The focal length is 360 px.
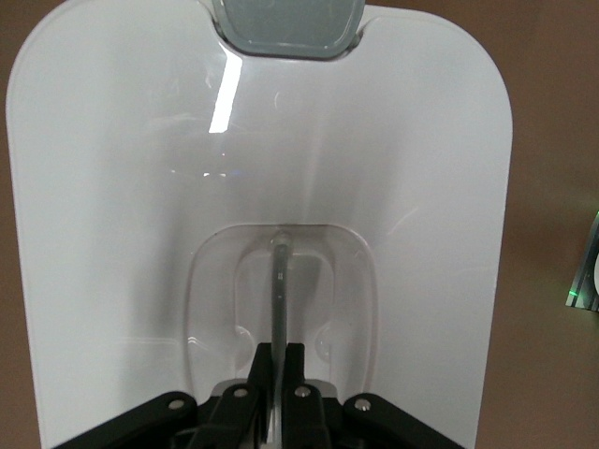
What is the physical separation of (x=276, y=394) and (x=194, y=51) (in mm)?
161

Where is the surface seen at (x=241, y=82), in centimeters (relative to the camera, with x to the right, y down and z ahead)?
(-3.0, -7.3, 18.2)

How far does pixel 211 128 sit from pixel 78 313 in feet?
0.394

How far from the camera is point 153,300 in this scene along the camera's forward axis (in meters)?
0.199

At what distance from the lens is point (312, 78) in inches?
7.30

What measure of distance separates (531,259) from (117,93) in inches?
20.40

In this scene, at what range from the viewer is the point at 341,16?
0.177m

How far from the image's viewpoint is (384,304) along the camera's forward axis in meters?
0.218

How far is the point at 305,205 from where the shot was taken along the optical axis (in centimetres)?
20.3

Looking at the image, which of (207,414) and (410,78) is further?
(410,78)

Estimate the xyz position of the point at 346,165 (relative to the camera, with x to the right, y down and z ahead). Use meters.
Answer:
(0.024, -0.035, 0.200)

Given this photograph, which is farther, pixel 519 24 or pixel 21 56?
pixel 519 24

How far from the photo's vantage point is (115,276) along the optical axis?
192 mm

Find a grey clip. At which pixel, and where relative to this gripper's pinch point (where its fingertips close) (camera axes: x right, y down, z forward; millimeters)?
[286, 22], offset (3, -162, 11)

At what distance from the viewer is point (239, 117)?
0.186m

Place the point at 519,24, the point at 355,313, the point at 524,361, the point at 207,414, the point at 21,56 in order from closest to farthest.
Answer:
1. the point at 207,414
2. the point at 21,56
3. the point at 355,313
4. the point at 519,24
5. the point at 524,361

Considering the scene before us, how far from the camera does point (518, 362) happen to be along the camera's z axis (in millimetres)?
503

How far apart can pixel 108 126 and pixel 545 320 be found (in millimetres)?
577
